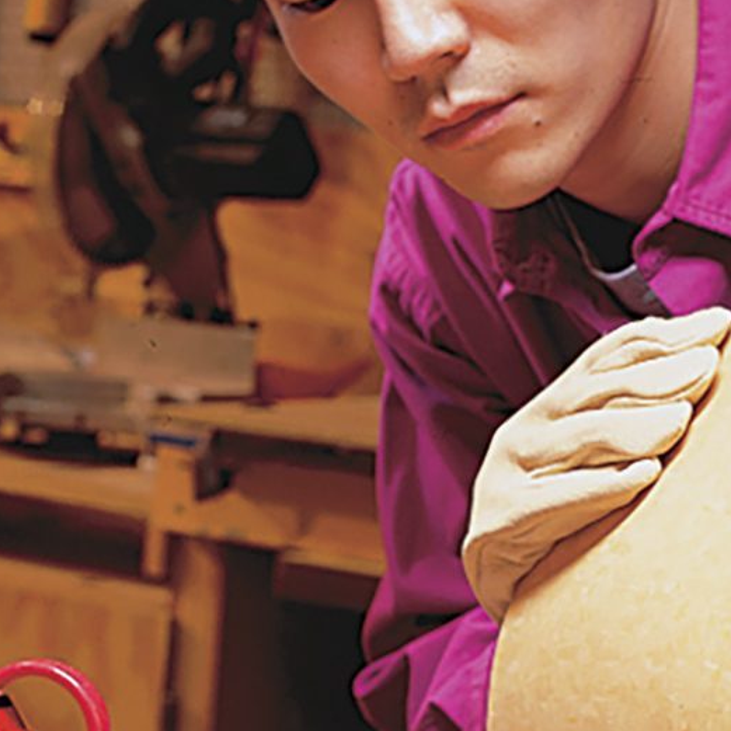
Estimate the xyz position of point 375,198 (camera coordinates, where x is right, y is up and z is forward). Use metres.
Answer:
(0.01, 0.23, 3.02)

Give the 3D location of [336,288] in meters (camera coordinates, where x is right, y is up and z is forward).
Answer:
(-0.04, 0.11, 3.05)

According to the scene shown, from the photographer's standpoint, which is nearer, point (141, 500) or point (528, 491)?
point (528, 491)

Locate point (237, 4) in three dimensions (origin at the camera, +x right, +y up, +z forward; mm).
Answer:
(-171, 484, 2918)

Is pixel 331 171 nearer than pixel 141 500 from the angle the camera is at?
No

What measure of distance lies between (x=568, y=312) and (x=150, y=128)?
1.74 meters

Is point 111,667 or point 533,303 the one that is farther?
point 111,667

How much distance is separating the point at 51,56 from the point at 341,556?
138 cm

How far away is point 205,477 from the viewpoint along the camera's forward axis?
91.0 inches

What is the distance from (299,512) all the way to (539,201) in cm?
113

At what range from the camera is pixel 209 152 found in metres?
2.85

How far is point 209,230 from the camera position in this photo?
307 centimetres

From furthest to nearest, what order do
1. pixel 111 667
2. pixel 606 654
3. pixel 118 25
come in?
pixel 118 25 → pixel 111 667 → pixel 606 654

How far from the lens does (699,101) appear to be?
1132 millimetres

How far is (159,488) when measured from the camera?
7.64 ft

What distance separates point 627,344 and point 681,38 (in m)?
0.31

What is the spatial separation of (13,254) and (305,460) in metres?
1.26

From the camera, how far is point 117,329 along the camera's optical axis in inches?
108

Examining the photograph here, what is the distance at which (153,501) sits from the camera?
2.37 m

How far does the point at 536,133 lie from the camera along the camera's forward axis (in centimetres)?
106

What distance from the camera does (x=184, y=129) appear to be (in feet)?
9.47

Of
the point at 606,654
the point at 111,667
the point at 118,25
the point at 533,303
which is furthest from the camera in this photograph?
the point at 118,25

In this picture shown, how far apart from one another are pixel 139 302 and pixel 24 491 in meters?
0.78
